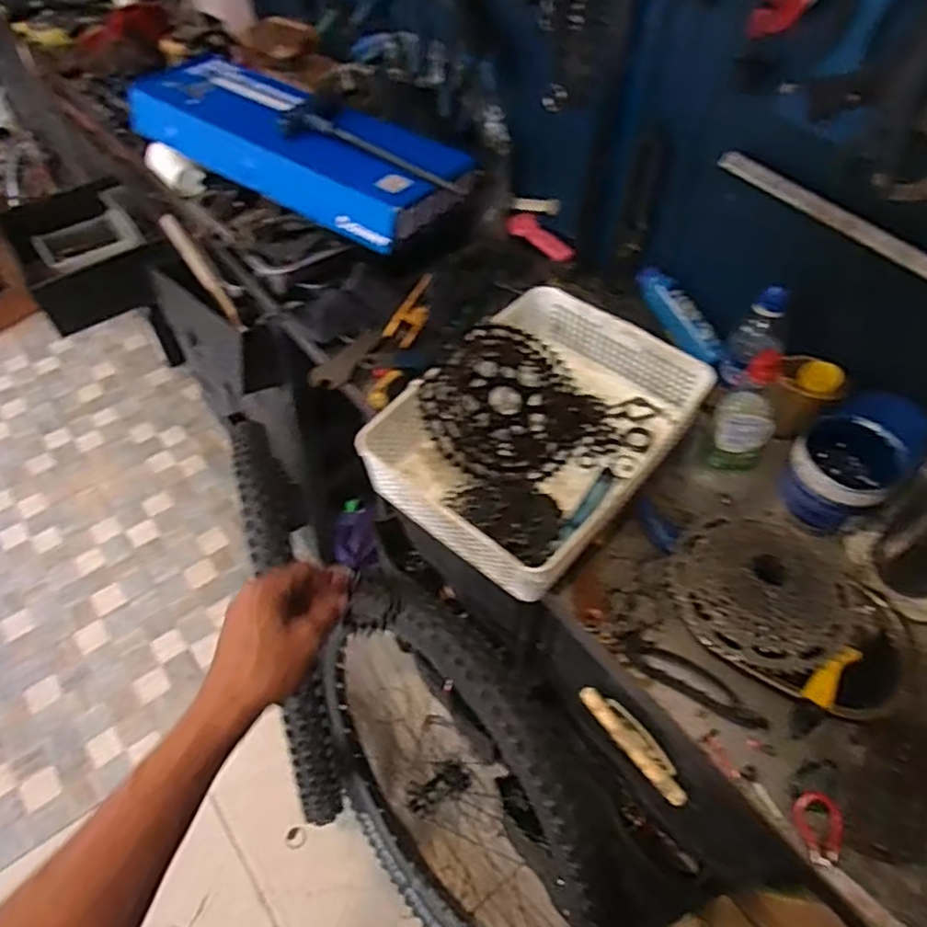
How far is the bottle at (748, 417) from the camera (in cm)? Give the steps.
Edges: (762, 351), (744, 469)
Actual span ~ 13.6 cm
Span in pixels = sqrt((762 - 744)**2 + (469 - 351)**2) = 119 px
Focal length ~ 680 px
Distance from the camera = focal length * actual span / span in pixels = 680 * 13.6 / 119 = 77.7 cm
